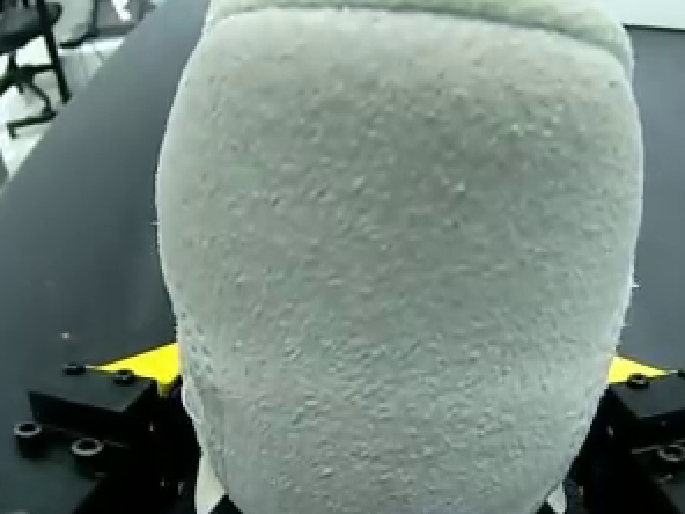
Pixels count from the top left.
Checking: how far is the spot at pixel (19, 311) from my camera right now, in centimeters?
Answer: 15.9 centimeters.
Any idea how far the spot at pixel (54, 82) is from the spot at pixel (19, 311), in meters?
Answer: 2.254 meters.
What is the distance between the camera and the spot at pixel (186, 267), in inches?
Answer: 2.6 inches.
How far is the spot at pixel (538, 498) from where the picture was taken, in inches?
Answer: 2.8 inches.
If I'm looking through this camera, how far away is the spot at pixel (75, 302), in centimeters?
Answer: 16.2 centimeters.
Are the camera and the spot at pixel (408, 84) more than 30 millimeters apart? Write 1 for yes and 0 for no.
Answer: 1
